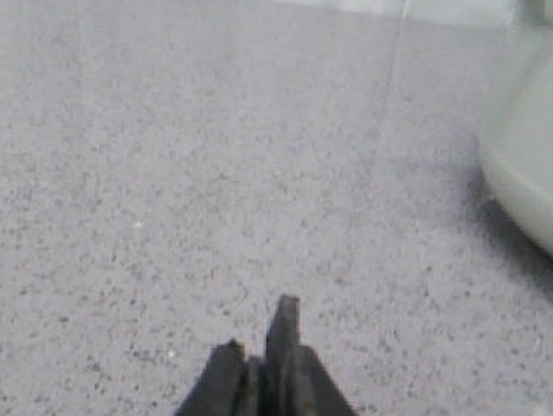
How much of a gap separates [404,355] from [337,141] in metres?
0.197

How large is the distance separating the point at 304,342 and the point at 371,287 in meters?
0.048

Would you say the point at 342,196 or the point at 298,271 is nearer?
the point at 298,271

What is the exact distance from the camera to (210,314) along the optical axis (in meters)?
0.264

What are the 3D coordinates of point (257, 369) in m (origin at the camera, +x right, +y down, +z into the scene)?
(-0.003, 0.026, 0.122)

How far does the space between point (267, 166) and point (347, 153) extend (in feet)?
0.171

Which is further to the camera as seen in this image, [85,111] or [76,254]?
[85,111]

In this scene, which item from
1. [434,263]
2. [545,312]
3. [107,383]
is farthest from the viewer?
[434,263]

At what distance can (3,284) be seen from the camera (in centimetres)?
26.7

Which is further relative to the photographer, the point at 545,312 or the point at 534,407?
the point at 545,312

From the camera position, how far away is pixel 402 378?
24.4 cm

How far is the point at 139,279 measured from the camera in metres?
0.279

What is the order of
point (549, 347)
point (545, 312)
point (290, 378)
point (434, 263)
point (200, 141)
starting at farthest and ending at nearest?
point (200, 141)
point (434, 263)
point (545, 312)
point (549, 347)
point (290, 378)

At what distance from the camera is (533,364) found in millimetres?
259

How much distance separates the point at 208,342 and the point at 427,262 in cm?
10.9

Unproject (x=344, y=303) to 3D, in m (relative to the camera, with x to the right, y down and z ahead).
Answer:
(0.025, 0.035, 0.280)

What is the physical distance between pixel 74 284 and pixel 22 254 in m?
0.029

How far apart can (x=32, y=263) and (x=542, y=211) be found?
19.1 centimetres

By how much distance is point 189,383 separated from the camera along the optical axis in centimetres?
23.0

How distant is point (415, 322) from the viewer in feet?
0.898

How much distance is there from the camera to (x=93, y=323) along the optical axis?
9.89 inches

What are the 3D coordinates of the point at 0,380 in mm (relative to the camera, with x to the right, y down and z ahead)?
(-79, 50, 222)

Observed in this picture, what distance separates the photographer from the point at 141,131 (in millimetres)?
411
